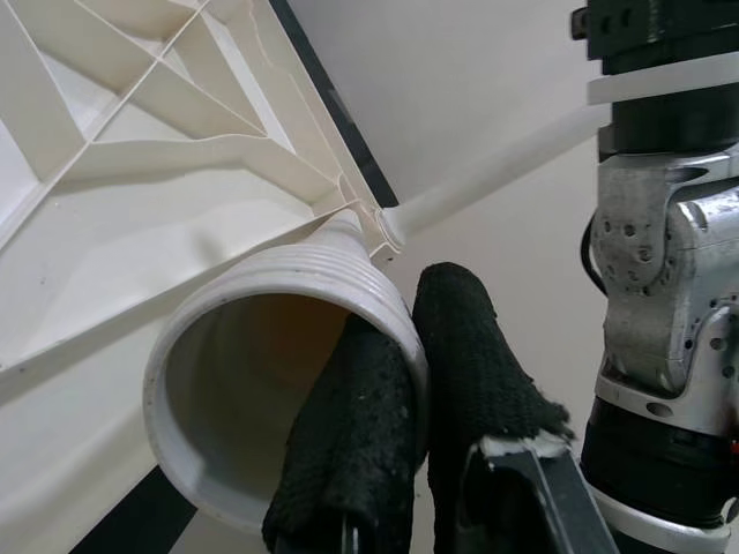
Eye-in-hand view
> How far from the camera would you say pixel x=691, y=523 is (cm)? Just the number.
20.6
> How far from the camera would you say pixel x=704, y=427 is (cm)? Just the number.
19.9
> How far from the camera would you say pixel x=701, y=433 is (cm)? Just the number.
20.2
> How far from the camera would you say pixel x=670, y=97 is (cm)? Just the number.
17.2
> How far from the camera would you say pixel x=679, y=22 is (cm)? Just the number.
16.2
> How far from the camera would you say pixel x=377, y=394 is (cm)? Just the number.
6.1
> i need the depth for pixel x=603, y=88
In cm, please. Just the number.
19.0
